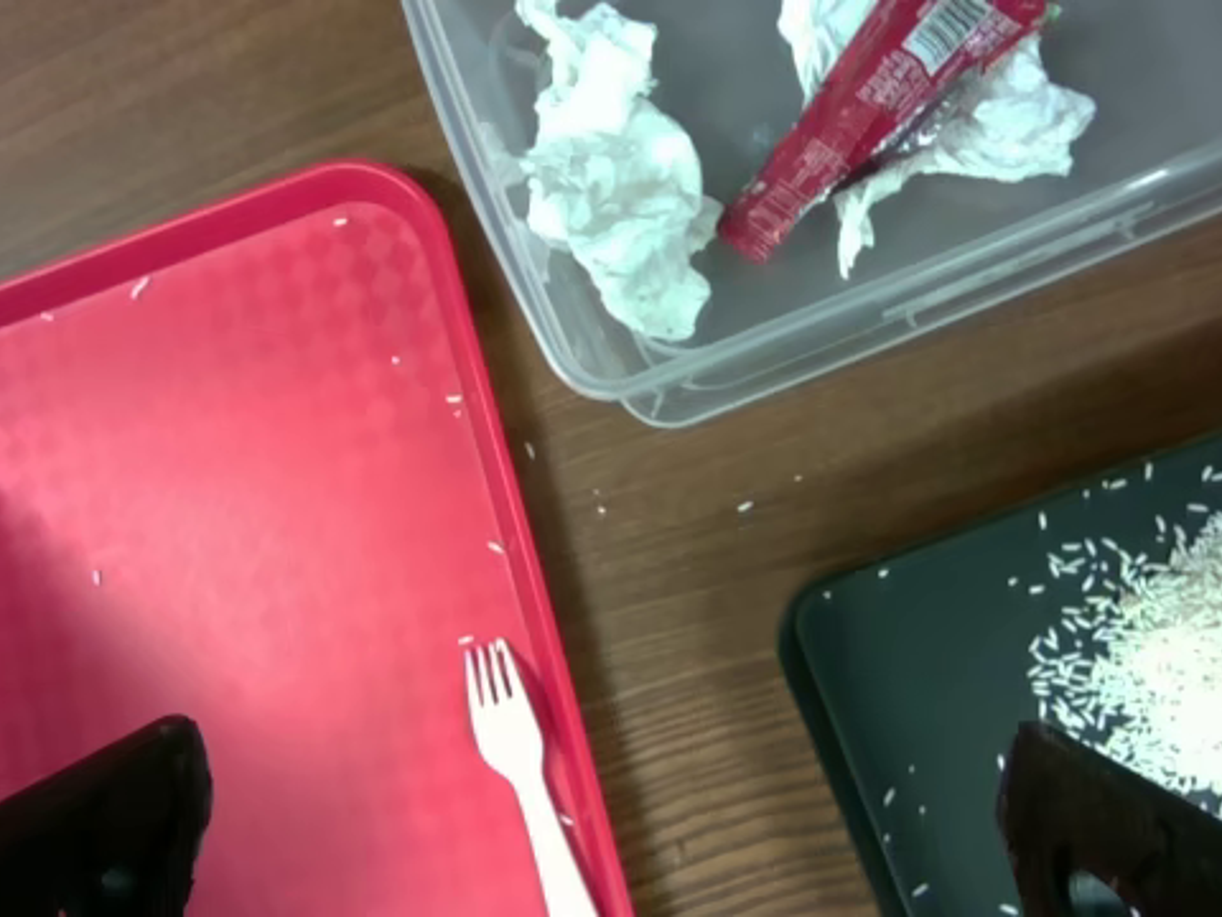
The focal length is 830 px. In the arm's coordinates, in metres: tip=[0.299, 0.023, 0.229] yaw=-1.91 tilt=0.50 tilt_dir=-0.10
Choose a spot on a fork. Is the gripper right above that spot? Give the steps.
Fork: pixel (500, 709)
Going straight down, the gripper lands at: (685, 579)
Offset right in the picture ~ -0.073 m
Offset up in the picture ~ -0.052 m
Picture right, in the arm's axes = (cos(yaw), sin(yaw)) = (cos(-1.91), sin(-1.91)) = (-0.333, -0.943)
Picture up, in the arm's axes = (-sin(yaw), cos(yaw)) = (0.943, -0.333)
Move = offset right * picture right + offset up * picture up = -0.073 * (-0.333, -0.943) + (-0.052) * (0.943, -0.333) = (-0.025, 0.086) m
New position = tip + move = (0.299, 0.023) + (-0.025, 0.086) = (0.274, 0.109) m
Length of the move = sqrt((-0.025)**2 + 0.086**2) = 0.090 m
Lined up (within 0.02 m)? 0.090 >= 0.02, so no
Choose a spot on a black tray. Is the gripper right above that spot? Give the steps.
Black tray: pixel (907, 661)
Going straight down, the gripper lands at: (685, 579)
Offset right in the picture ~ 0.085 m
Offset up in the picture ~ -0.030 m
Picture right, in the arm's axes = (cos(yaw), sin(yaw)) = (cos(-1.91), sin(-1.91)) = (-0.333, -0.943)
Picture up, in the arm's axes = (-sin(yaw), cos(yaw)) = (0.943, -0.333)
Move = offset right * picture right + offset up * picture up = 0.085 * (-0.333, -0.943) + (-0.030) * (0.943, -0.333) = (-0.057, -0.070) m
New position = tip + move = (0.299, 0.023) + (-0.057, -0.070) = (0.242, -0.047) m
Length of the move = sqrt((-0.057)**2 + (-0.070)**2) = 0.090 m
Lined up (within 0.02 m)? 0.090 >= 0.02, so no
